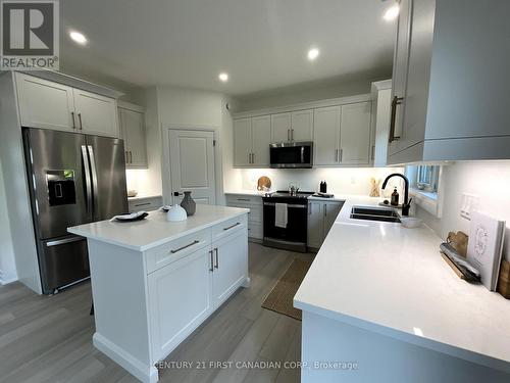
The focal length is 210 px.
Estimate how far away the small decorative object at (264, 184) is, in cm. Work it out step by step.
Edges: (264, 175), (264, 191)
Actual span: about 30.5 cm
Apparent span = 191 - 175 = 16 px
Distance = focal length * actual span / apparent span = 210 * 30.5 / 16 = 400.3 cm
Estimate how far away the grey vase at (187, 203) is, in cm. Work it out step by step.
Edges: (183, 191), (193, 215)
Actual span: about 23.9 cm
Apparent span = sqrt((193 - 183)^2 + (215 - 191)^2) = 26 px
Distance = focal length * actual span / apparent span = 210 * 23.9 / 26 = 193.0 cm
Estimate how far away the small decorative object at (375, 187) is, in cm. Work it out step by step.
Edges: (374, 177), (373, 197)
Actual span: about 30.3 cm
Apparent span = sqrt((374 - 373)^2 + (197 - 177)^2) = 20 px
Distance = focal length * actual span / apparent span = 210 * 30.3 / 20 = 318.1 cm
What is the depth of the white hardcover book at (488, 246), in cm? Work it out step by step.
Edges: (492, 216), (484, 286)
Actual span: about 26.8 cm
Apparent span = sqrt((492 - 484)^2 + (286 - 216)^2) = 70 px
Distance = focal length * actual span / apparent span = 210 * 26.8 / 70 = 80.4 cm
